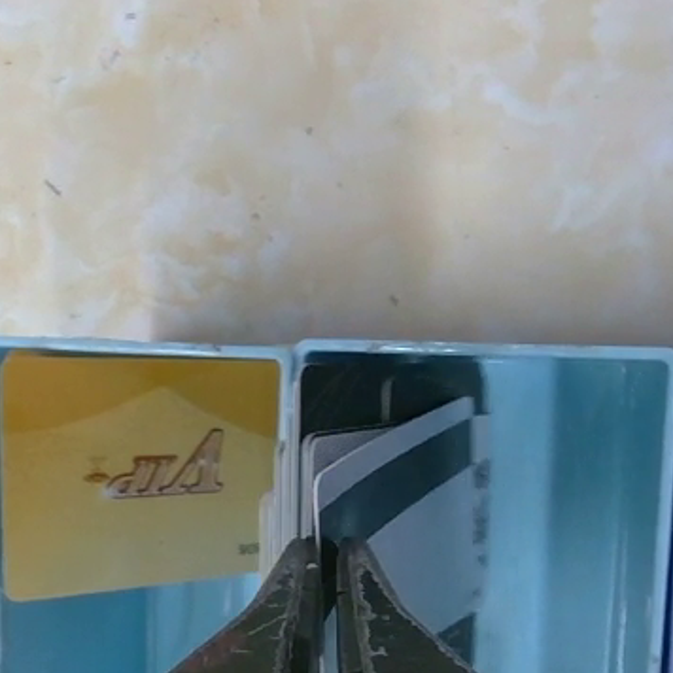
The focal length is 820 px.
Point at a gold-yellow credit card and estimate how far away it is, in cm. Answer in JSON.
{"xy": [137, 443], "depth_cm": 18.9}
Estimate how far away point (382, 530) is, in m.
0.171
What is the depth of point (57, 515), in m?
0.182
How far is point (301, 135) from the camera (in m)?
0.234
